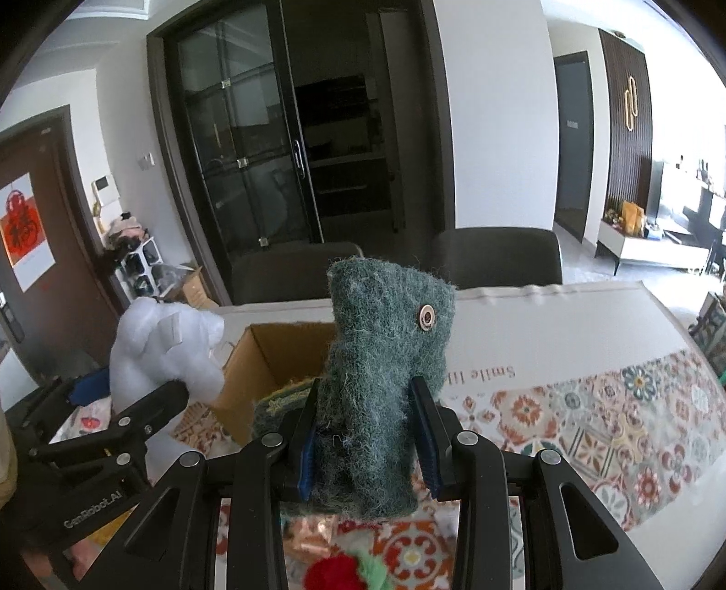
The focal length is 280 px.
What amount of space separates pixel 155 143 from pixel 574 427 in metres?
2.106

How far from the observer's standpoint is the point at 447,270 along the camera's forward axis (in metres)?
0.669

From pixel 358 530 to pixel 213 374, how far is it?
0.277 metres

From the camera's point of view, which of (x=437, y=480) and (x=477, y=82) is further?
(x=477, y=82)

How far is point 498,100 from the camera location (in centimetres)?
98.6

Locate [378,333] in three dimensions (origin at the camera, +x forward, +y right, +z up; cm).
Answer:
(10.0, 0.6, -1.4)

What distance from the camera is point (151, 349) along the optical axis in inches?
4.56

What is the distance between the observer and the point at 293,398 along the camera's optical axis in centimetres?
13.4

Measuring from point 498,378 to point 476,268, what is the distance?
1.063ft

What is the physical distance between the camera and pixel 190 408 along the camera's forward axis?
1.331ft

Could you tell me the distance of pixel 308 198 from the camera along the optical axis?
4.781 feet

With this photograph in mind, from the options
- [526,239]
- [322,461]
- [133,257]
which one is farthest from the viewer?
[133,257]

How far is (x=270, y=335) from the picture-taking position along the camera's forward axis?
0.380 m

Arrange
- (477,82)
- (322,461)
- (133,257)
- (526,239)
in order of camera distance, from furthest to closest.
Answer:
1. (133,257)
2. (477,82)
3. (526,239)
4. (322,461)

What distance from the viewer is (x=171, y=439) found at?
11.6 cm

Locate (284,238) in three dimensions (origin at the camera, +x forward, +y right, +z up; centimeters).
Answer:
(161.9, -46.6, 34.0)

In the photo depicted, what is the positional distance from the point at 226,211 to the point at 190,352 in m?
1.685

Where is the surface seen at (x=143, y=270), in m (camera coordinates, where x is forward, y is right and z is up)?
(1.415, -1.421, 0.187)

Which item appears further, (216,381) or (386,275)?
(216,381)

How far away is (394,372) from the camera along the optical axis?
9.7 centimetres

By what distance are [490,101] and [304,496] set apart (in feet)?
4.859

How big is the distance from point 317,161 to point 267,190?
1846 millimetres

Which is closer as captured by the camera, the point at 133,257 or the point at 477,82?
the point at 477,82
